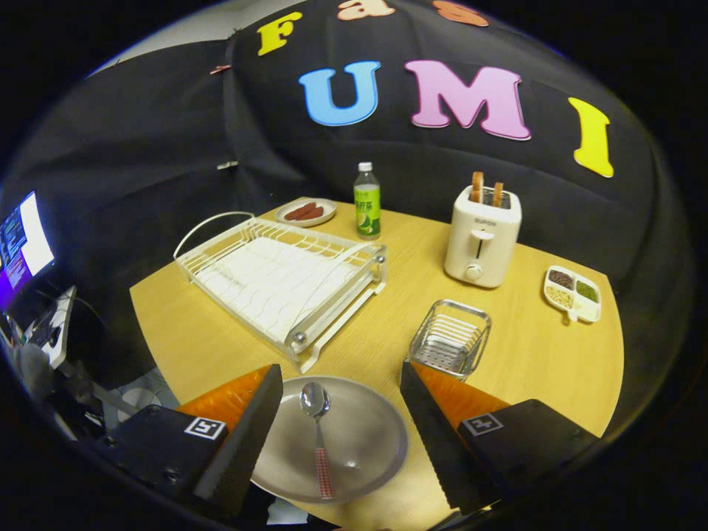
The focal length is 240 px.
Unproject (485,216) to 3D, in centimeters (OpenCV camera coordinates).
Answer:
(21.1, -9.2, 34.0)

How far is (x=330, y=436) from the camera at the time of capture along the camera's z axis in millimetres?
198

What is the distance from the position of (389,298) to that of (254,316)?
23.8 cm

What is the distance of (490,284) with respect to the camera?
1.324 ft

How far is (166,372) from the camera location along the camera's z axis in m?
0.265

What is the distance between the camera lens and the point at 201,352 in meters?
0.311

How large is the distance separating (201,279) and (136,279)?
0.644 m

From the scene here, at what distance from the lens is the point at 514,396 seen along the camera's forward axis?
0.696ft

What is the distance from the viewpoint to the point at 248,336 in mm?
347

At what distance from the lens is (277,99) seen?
0.711m

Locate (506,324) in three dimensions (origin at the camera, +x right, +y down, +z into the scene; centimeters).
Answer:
(25.8, 10.9, 33.7)

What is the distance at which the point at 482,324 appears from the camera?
0.342 metres

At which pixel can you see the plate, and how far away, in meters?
[366,442], 0.189 meters

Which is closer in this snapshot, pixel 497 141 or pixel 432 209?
pixel 497 141

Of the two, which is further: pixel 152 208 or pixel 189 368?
pixel 152 208

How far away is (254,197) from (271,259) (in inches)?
27.64

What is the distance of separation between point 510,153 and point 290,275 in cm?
68.0

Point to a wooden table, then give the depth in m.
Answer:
(529, 355), 0.269 m

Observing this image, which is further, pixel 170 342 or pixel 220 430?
pixel 170 342
